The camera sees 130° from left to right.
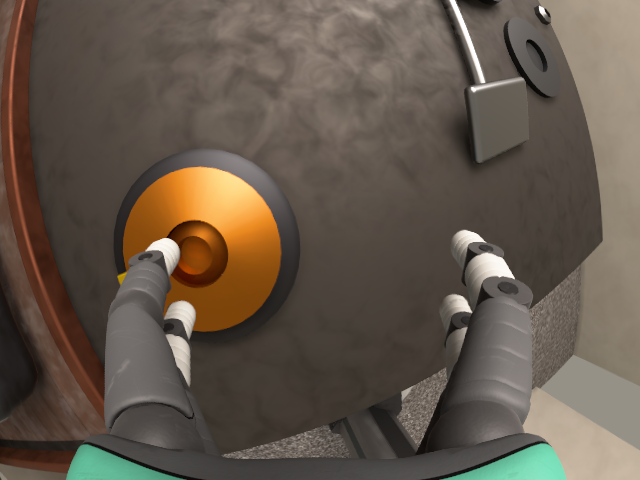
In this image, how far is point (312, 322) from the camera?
1.433 feet

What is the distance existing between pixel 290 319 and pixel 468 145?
1.477 ft

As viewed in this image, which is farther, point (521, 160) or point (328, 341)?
point (521, 160)

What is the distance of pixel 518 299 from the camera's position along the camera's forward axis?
6.6cm

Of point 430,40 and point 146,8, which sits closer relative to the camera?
point 146,8

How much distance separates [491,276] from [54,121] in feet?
1.976

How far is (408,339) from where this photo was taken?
1.577 feet

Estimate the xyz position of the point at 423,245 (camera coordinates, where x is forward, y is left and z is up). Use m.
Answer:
(0.464, -0.179, -0.009)

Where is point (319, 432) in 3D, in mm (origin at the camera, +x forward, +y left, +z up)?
(1350, 3, -1097)

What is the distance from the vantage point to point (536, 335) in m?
1.684

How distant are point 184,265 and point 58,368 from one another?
1.245 feet

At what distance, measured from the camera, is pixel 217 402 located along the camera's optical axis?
1.370 ft

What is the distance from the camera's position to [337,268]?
436mm

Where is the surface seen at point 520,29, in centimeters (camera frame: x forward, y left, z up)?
(45.8, -52.7, 55.4)

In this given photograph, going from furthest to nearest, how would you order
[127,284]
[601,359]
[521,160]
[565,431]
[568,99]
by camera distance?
[601,359] → [565,431] → [568,99] → [521,160] → [127,284]

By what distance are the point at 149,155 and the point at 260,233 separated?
0.697 ft

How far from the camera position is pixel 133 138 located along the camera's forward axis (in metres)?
0.346

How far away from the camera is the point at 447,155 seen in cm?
45.7

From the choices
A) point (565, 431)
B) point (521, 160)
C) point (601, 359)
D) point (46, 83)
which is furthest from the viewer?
point (601, 359)

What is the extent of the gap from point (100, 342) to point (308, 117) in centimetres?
51.5

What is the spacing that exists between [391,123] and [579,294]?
2.781 meters

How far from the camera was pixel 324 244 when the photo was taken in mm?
427
